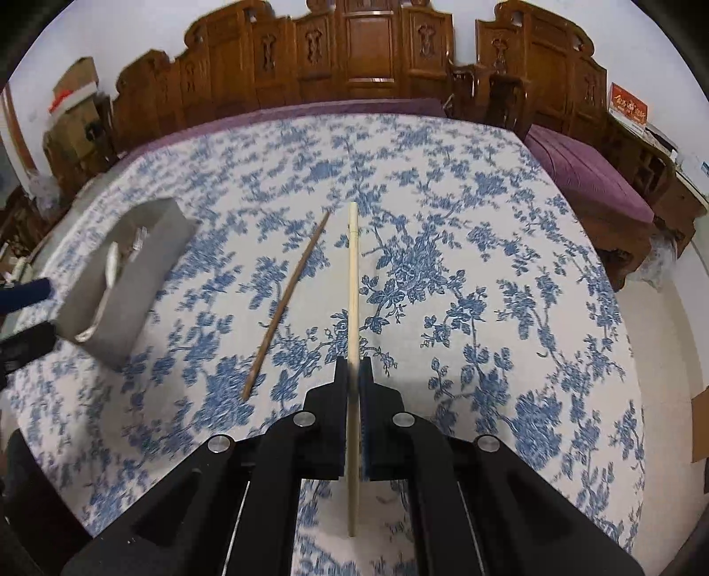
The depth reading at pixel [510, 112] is 53.2 cm.
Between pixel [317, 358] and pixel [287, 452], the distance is 13.1 cm.
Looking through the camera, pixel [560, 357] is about 17.5 cm away.
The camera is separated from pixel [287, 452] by 6.4 cm.
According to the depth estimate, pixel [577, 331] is 18.6 cm from the camera.
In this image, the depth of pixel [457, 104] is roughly 66.5 cm.
